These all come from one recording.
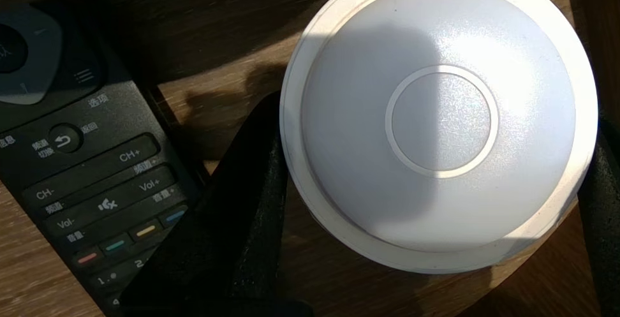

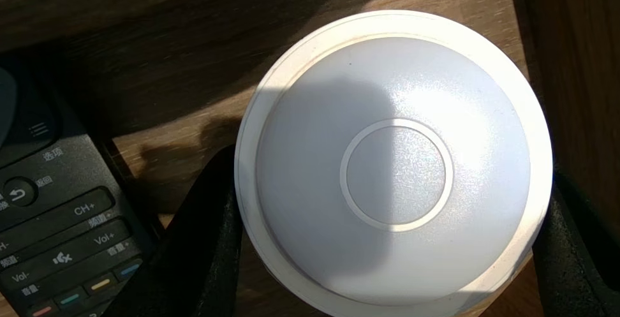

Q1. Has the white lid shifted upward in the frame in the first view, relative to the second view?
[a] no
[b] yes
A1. [b]

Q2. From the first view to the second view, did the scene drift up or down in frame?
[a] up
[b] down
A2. [b]

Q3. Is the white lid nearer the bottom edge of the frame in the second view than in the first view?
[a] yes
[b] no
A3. [a]

